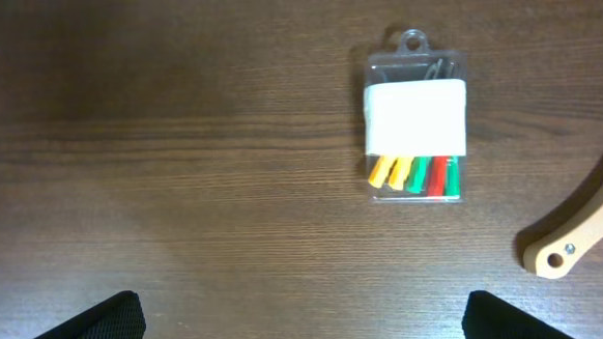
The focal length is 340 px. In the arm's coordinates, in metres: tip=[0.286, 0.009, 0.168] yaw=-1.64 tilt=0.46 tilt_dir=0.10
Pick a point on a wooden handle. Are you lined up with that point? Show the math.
Wooden handle: pixel (553, 254)
Going straight down, the gripper lands at: (317, 233)
Gap right in the picture ≈ 0.175 m
Gap up in the picture ≈ -0.011 m
Picture right, in the arm's axes = (cos(yaw), sin(yaw)) = (cos(-1.64), sin(-1.64)) = (-0.069, -0.998)
Picture up, in the arm's axes = (-sin(yaw), cos(yaw)) = (0.998, -0.069)
Move = gap right × picture right + gap up × picture up = 0.175 × (-0.069, -0.998) + (-0.011) × (0.998, -0.069) = (-0.023, -0.174) m
New position = tip + move = (0.286, 0.009) + (-0.023, -0.174) = (0.263, -0.165) m
Distance to move = √((-0.023)² + (-0.174)²) = 0.176 m
Lined up (within 0.02 m)? 0.176 ≥ 0.02, so no
